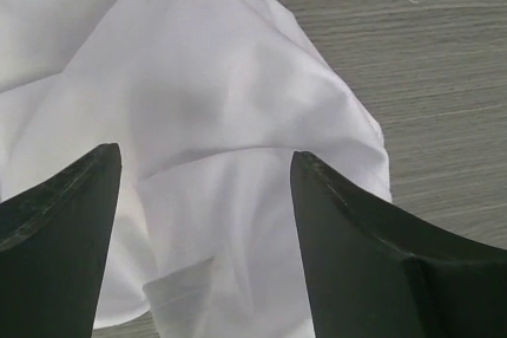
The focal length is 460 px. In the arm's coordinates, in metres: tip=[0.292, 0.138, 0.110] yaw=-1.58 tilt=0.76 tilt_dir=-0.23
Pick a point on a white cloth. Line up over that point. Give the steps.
White cloth: at (17, 50)
Going straight down, the gripper lands at: (186, 139)
Gap right in the picture ~ -0.071 m
Gap up in the picture ~ 0.034 m
Picture right, in the arm's axes = (cos(yaw), sin(yaw)) = (cos(-1.58), sin(-1.58)) = (-0.009, -1.000)
Picture up, in the arm's axes = (-sin(yaw), cos(yaw)) = (1.000, -0.009)
Move = gap right * picture right + gap up * picture up = -0.071 * (-0.009, -1.000) + 0.034 * (1.000, -0.009) = (0.035, 0.071) m
Target = tip + move = (0.292, 0.138) + (0.035, 0.071) = (0.327, 0.209) m
Length of the move = sqrt(0.035**2 + 0.071**2) = 0.079 m
Lined up before moving (within 0.02 m)? 0.079 >= 0.02, so no
